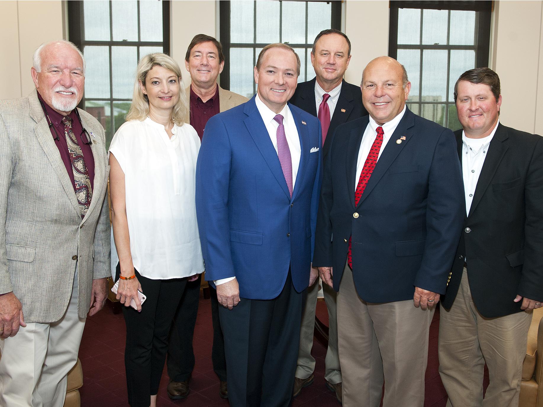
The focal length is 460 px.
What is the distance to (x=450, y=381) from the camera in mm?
2492

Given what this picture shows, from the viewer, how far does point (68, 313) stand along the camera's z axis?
2309 mm

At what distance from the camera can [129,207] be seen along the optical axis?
2.30 metres

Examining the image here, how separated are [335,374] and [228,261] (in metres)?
1.40

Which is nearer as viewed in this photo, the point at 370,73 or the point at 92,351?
the point at 370,73

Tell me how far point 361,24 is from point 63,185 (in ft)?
14.7

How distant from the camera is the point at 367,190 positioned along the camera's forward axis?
7.20ft

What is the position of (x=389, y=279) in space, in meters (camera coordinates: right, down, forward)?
(0.57, 0.36, 2.20)

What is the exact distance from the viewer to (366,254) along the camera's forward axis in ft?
7.32

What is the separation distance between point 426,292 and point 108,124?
4.90m

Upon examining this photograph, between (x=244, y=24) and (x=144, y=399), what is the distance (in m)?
4.62

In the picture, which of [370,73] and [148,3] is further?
[148,3]

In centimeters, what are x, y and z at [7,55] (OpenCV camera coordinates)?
(-304, -171, 528)

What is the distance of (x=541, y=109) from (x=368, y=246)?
15.5ft

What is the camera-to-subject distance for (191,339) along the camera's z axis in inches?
116

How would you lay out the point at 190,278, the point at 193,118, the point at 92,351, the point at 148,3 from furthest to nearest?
the point at 148,3, the point at 92,351, the point at 193,118, the point at 190,278

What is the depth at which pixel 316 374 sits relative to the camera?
3.32 meters

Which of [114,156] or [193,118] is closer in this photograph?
[114,156]

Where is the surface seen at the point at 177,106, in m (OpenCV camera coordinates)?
(-0.51, -0.53, 2.52)

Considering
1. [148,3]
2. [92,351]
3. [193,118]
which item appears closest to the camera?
[193,118]

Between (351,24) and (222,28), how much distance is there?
1.58m

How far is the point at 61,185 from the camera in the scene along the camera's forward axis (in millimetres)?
2080

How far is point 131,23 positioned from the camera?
5.68 metres
